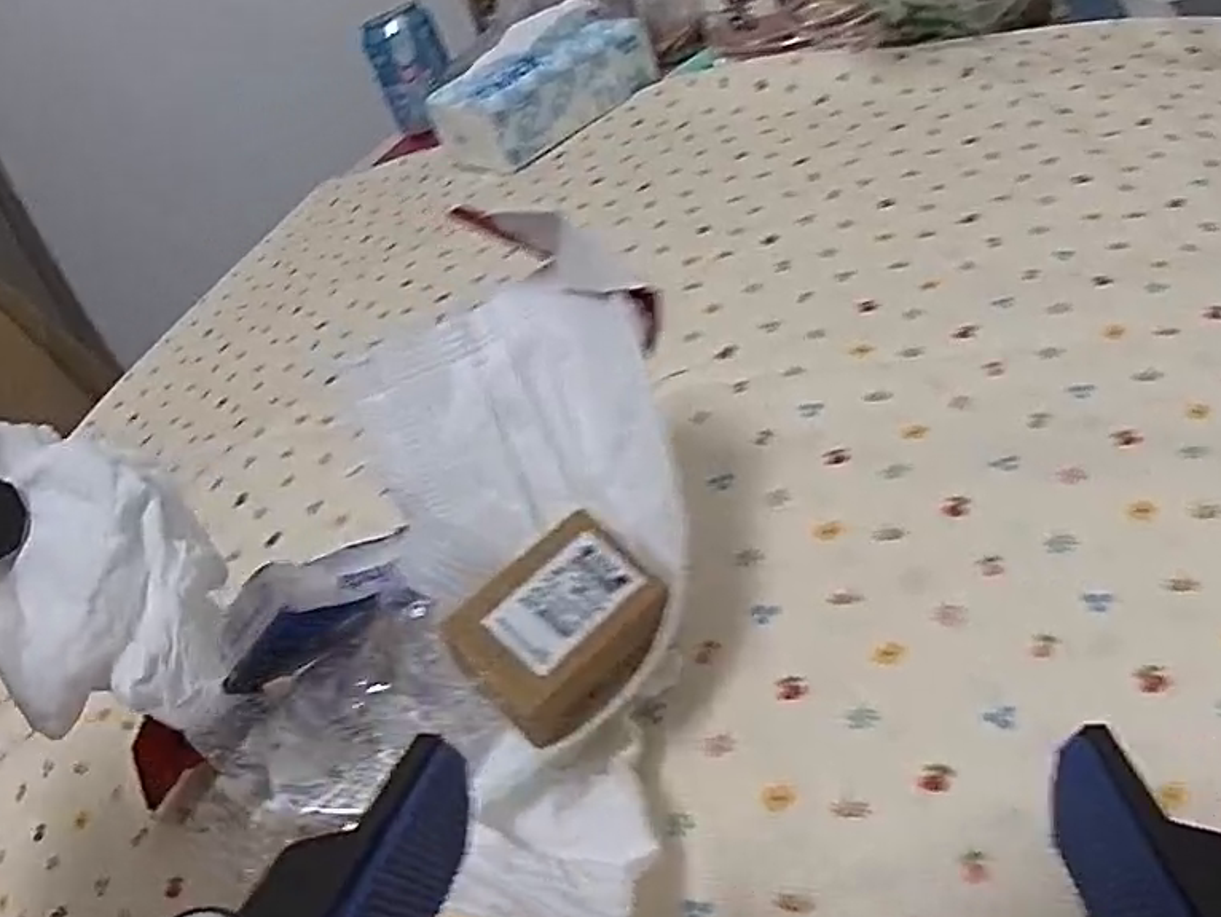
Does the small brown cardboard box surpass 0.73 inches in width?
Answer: Yep
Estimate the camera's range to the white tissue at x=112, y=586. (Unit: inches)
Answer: 6.9 inches
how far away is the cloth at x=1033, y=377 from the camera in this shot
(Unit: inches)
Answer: 12.3 inches
